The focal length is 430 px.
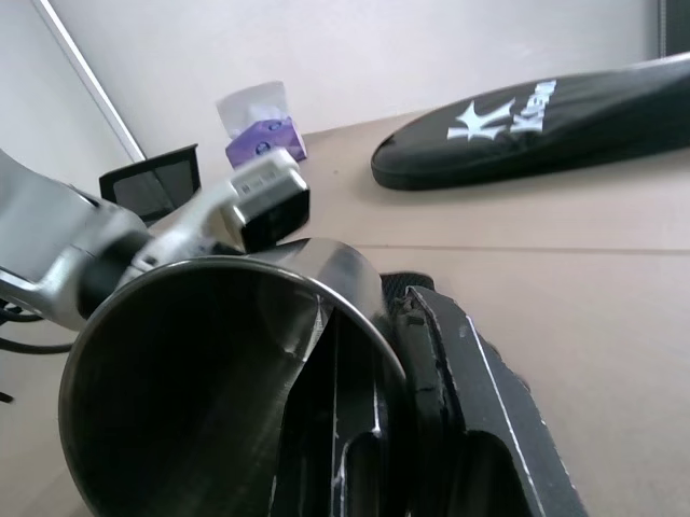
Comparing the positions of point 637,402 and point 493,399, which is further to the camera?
point 637,402

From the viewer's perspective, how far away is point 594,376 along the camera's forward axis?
187 millimetres

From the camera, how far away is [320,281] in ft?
0.21

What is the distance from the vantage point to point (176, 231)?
0.21m

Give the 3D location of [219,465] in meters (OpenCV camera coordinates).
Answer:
(-0.028, 0.050, 0.100)

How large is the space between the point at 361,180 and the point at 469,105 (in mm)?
156

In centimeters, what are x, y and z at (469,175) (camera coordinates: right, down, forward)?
(11.7, -7.4, 37.8)

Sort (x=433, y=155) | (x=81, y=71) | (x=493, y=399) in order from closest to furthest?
(x=493, y=399) < (x=433, y=155) < (x=81, y=71)

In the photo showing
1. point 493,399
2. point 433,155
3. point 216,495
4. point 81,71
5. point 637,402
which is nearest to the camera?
point 493,399

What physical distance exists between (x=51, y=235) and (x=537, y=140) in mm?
347

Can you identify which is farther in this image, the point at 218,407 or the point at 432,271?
the point at 432,271

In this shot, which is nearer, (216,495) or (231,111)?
(216,495)

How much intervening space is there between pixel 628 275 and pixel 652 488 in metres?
0.12

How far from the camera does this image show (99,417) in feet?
0.26

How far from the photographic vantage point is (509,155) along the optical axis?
0.36m

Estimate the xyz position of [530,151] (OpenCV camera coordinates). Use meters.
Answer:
(0.160, -0.089, 0.349)

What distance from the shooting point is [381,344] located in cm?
6.5

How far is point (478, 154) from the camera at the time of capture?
1.210 feet

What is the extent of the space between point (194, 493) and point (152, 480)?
0.01 metres

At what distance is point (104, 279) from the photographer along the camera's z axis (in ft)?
0.68

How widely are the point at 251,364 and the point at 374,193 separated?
1.167 feet

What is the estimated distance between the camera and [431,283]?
280 millimetres

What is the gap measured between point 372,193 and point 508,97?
0.601 feet
